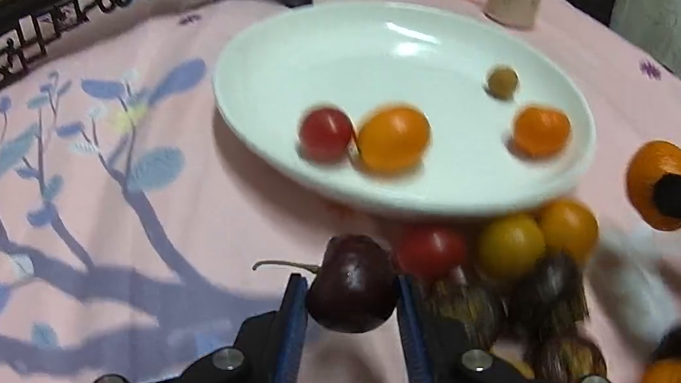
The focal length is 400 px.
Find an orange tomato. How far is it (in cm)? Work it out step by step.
Pixel: (395, 134)
Endpoints: (357, 139), (429, 139)
Apparent size = 429 - 357 = 72 px
Actual size ≈ 3.8 cm
Depth = focal length × actual size / apparent size = 400 × 3.8 / 72 = 21.1 cm
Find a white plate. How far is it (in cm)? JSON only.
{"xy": [359, 58], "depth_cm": 31.7}
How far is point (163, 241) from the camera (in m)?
0.181
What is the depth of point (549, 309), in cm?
14.1
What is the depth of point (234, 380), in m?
0.072
